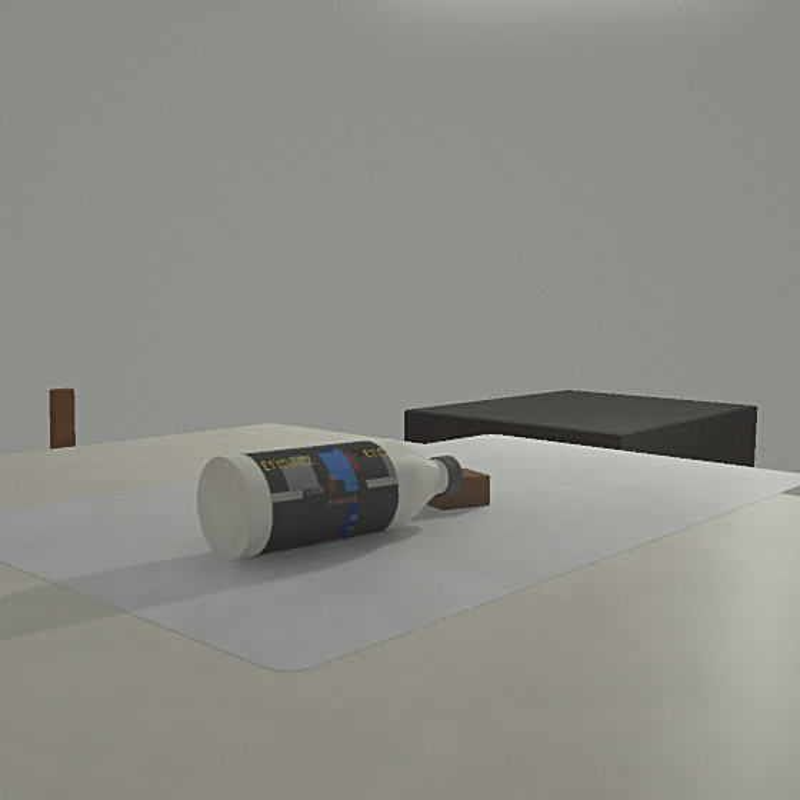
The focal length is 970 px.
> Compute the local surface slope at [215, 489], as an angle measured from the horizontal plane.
90 degrees
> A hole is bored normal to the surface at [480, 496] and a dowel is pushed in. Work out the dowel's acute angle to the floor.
0 degrees
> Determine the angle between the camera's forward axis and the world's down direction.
84 degrees
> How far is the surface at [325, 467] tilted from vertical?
45 degrees
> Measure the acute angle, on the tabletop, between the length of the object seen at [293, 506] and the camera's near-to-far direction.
49 degrees
